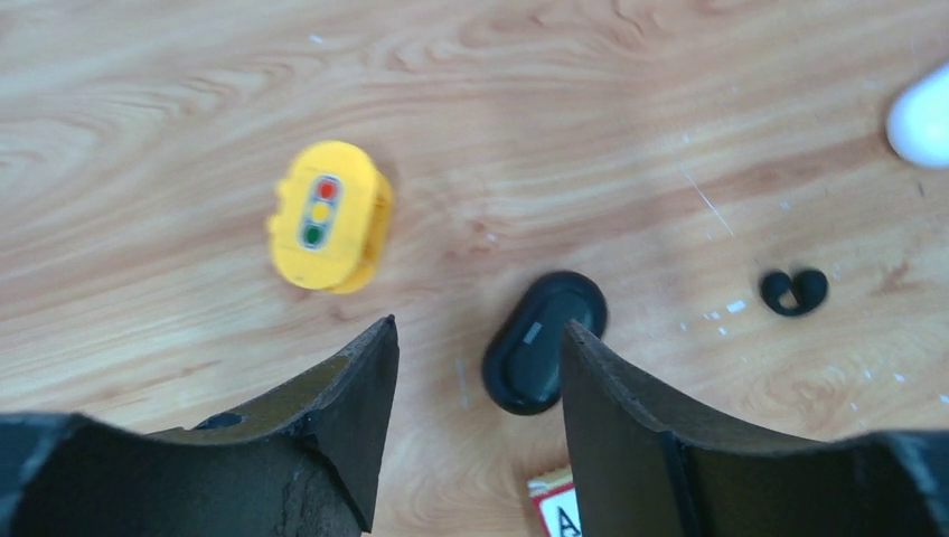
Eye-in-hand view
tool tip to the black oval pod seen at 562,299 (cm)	7
